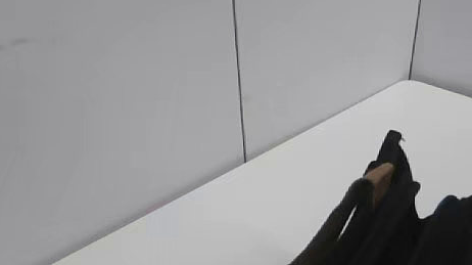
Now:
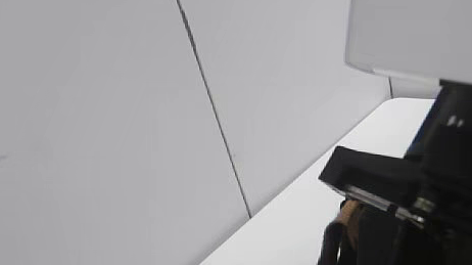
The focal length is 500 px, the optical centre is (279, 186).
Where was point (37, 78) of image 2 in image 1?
out of view
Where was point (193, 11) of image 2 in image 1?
out of view
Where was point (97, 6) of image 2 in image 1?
out of view
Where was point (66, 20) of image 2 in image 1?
out of view
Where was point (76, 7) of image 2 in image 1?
out of view
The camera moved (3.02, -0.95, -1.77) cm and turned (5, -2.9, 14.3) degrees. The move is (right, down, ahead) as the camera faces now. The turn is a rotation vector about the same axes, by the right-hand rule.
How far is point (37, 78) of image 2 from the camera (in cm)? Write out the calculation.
Match in image 1: out of view, so can't triangulate
Depth ≈ 49.2 cm
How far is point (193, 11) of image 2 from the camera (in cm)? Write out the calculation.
Match in image 1: out of view, so can't triangulate
Depth ≈ 61.9 cm
